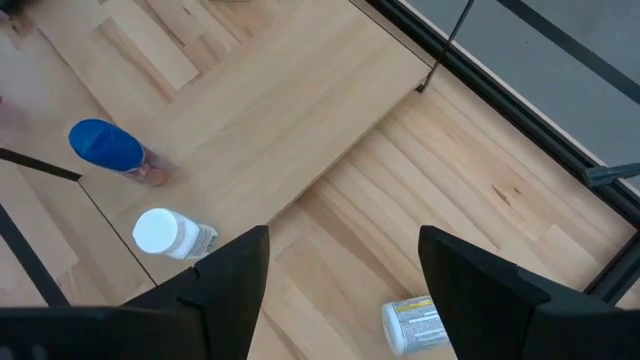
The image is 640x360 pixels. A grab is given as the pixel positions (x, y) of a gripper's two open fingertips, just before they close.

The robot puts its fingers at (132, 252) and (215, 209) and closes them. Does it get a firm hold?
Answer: Yes

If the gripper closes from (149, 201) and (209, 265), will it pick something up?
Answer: Yes

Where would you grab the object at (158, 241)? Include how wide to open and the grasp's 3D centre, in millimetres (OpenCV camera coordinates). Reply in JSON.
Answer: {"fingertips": [[166, 267], [184, 203]], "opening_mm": 61, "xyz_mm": [-134, 49, 308]}

